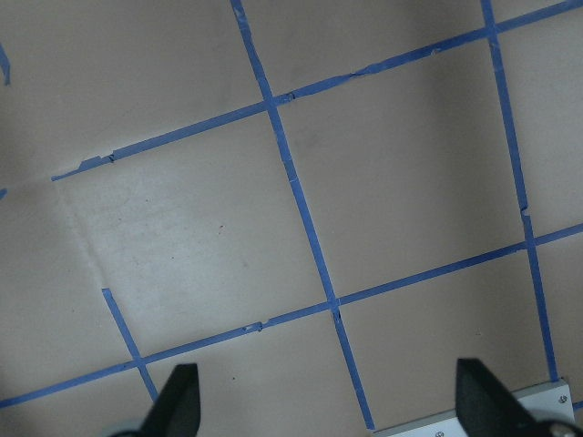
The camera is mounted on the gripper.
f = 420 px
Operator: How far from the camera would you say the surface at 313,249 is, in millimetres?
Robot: 484 millimetres.
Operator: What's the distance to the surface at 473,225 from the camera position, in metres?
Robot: 0.482 metres.
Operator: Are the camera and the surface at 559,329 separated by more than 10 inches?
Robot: Yes.
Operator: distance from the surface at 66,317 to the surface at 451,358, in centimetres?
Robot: 46.8 centimetres.
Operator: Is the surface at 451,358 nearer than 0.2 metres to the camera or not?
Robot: No.
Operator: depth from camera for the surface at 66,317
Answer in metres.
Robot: 0.495 metres.
